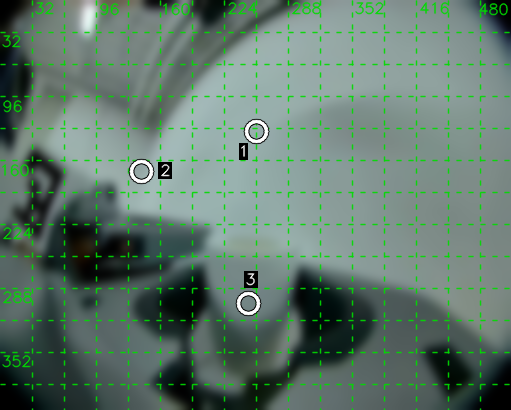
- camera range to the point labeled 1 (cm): 21.6
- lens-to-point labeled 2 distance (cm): 151.0
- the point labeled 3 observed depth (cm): 8.0
